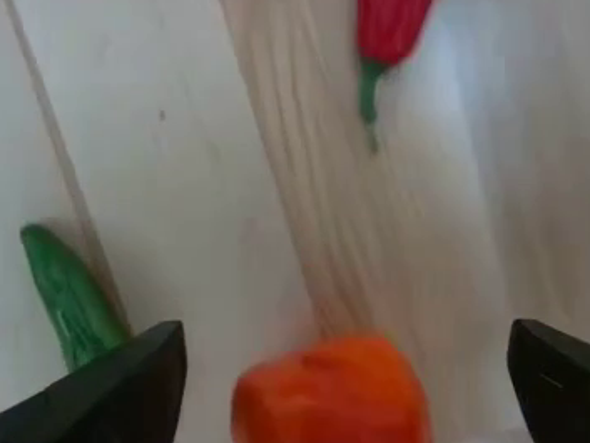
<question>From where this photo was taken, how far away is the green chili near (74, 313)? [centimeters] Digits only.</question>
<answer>12</answer>
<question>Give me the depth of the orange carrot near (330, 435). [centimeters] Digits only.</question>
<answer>10</answer>
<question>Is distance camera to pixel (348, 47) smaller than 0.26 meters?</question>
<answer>Yes.</answer>
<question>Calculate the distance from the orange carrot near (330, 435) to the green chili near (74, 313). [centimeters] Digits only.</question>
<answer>6</answer>
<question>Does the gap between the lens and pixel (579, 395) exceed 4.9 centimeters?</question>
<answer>Yes.</answer>
